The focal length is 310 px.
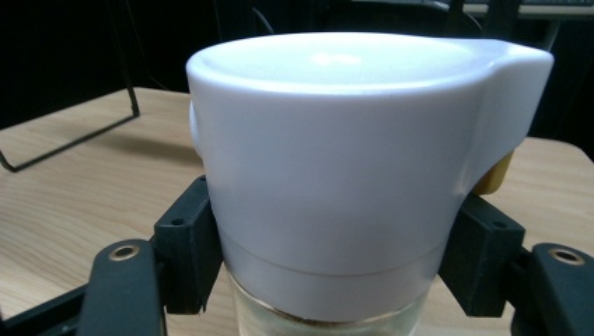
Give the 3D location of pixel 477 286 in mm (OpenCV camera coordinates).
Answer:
(41, 27, 69)

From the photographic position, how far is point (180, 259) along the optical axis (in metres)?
0.068

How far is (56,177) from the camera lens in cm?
31.2

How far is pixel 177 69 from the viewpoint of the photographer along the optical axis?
147.0 cm

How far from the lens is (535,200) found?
0.262 metres

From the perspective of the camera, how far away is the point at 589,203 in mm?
259

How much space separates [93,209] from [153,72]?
134.7cm

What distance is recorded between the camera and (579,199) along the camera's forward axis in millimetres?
263

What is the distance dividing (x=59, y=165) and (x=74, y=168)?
0.020 metres

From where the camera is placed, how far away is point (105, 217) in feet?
0.837

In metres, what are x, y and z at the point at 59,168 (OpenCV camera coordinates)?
(-0.256, 0.001, 0.326)

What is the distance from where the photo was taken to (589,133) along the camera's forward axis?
2.892ft

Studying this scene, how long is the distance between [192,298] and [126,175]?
0.940 ft

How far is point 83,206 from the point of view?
0.884ft

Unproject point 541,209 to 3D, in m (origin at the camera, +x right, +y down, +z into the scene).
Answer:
(0.205, 0.035, 0.253)
